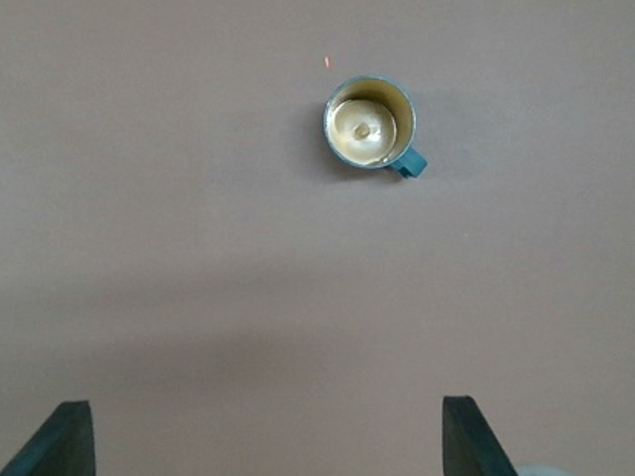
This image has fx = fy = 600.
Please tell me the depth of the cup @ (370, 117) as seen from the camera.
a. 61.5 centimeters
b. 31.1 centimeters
a
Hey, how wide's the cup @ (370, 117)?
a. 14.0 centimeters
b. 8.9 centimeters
b
